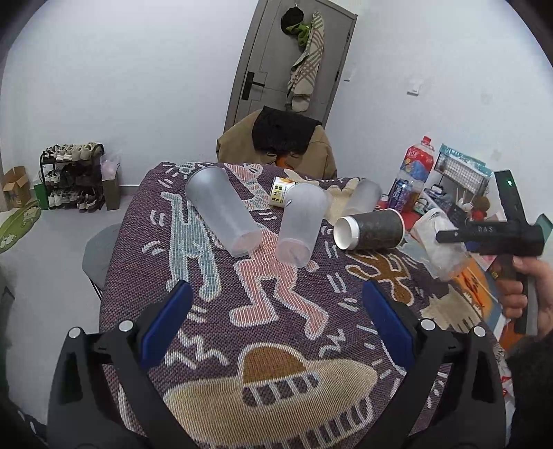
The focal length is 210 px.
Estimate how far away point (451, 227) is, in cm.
26.0
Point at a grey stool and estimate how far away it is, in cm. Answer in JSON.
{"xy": [99, 250], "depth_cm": 59.5}
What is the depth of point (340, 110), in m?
1.63
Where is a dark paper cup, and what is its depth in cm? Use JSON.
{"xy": [381, 229], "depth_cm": 37.4}
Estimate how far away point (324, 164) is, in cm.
96.4
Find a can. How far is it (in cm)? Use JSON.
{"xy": [281, 184], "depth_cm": 43.8}
